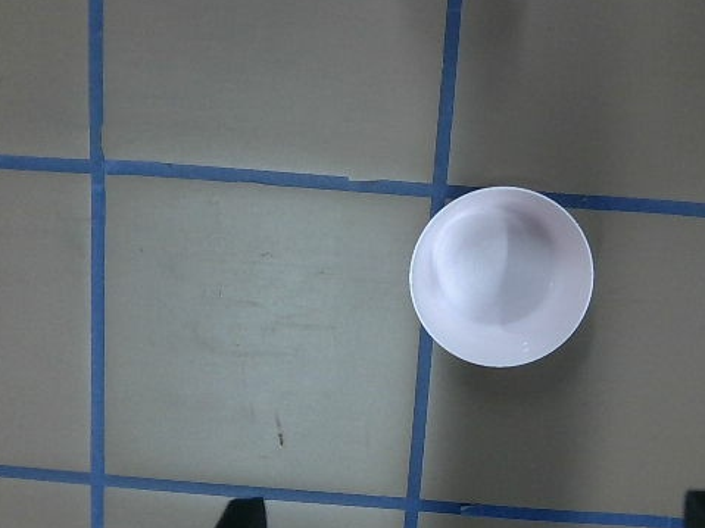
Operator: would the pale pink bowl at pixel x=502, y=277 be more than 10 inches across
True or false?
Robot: false
